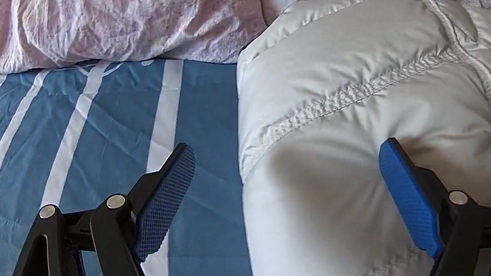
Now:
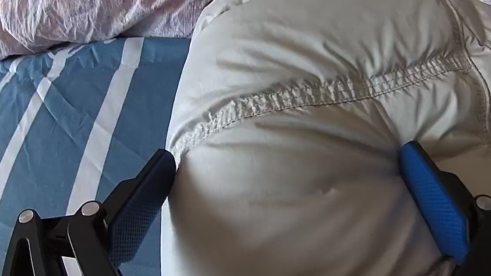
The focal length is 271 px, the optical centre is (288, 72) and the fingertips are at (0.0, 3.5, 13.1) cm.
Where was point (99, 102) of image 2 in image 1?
[151, 122]
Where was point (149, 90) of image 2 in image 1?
[199, 111]
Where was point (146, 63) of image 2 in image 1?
[189, 86]
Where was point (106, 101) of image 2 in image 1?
[157, 121]
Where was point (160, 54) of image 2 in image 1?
[202, 78]
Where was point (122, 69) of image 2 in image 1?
[166, 90]
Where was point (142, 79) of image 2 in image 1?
[189, 101]
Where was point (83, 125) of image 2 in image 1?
[140, 142]
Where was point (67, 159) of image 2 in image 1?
[130, 175]
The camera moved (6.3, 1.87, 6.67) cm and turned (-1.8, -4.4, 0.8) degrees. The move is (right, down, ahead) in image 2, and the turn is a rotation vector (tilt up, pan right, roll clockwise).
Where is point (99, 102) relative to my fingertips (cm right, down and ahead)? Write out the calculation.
In image 1: (151, 122)
Lens distortion: too large to triangulate
Depth by eye ≈ 23.8 cm
Right of the camera ≈ -20.2 cm
Down from the camera ≈ 3.2 cm
Offset = (right, down, depth) - fingertips = (-20.2, 3.2, 23.8) - (0.0, 3.5, 13.1) = (-20.2, -0.3, 10.7) cm
Between the fingers? no
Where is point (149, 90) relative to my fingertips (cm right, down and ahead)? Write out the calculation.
In image 1: (199, 111)
Lens distortion: too large to triangulate
Depth by eye ≈ 25.6 cm
Right of the camera ≈ -14.5 cm
Down from the camera ≈ 1.9 cm
Offset = (right, down, depth) - fingertips = (-14.5, 1.9, 25.6) - (0.0, 3.5, 13.1) = (-14.5, -1.6, 12.5) cm
Between the fingers? no
